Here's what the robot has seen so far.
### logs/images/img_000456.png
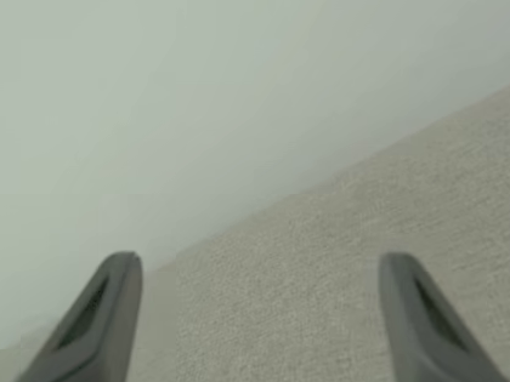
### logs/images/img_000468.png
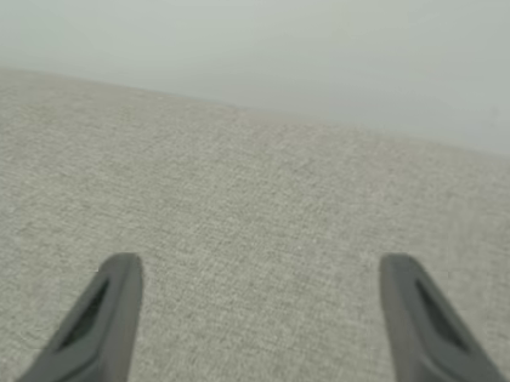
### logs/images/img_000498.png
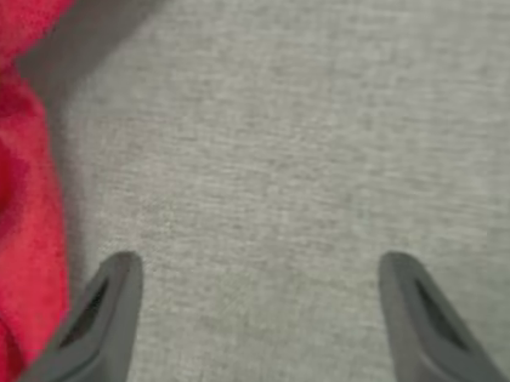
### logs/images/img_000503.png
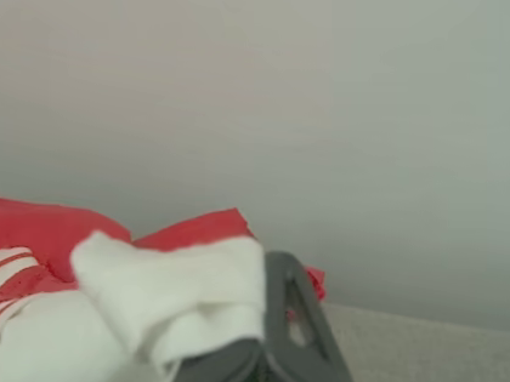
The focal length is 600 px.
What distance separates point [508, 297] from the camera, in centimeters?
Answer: 46.6 centimetres
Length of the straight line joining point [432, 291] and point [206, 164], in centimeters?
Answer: 20.9 centimetres
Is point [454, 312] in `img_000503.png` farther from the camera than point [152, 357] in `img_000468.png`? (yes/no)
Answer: yes
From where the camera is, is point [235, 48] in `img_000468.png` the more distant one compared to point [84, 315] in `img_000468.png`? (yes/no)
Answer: yes
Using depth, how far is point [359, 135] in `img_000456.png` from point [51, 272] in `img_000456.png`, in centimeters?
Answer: 45.0 centimetres
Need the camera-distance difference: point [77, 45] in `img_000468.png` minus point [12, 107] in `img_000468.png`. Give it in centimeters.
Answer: 25.2 centimetres
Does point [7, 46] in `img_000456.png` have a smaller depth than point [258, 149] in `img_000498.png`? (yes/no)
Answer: no
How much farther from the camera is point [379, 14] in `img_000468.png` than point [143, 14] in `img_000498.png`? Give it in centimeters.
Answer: 27.9 centimetres
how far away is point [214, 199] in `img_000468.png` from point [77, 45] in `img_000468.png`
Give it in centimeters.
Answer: 40.2 centimetres
